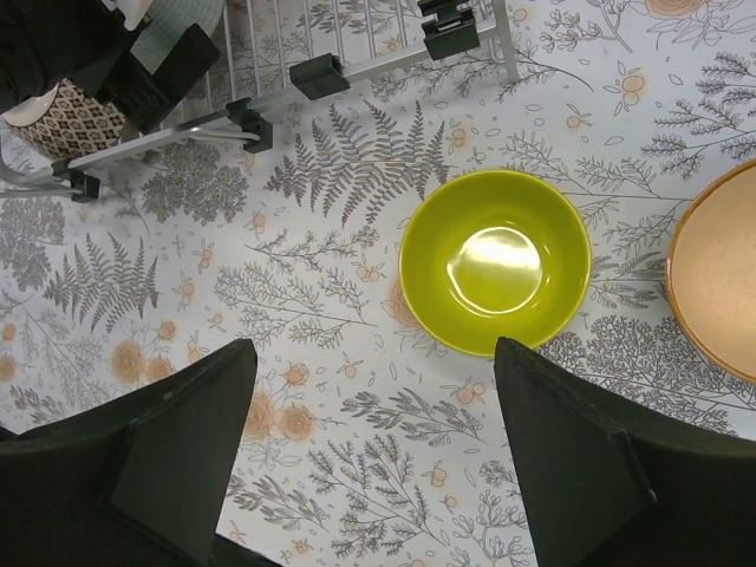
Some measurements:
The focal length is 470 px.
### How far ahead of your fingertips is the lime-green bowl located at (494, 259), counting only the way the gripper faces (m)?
0.138 m.

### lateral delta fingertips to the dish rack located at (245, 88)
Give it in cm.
11.8 cm left.

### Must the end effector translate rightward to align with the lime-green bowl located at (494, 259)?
Yes.

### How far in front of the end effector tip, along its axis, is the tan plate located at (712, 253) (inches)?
4.4 in.

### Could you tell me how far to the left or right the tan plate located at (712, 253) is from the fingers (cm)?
19.9 cm right.

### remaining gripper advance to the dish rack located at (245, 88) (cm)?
31.6 cm.

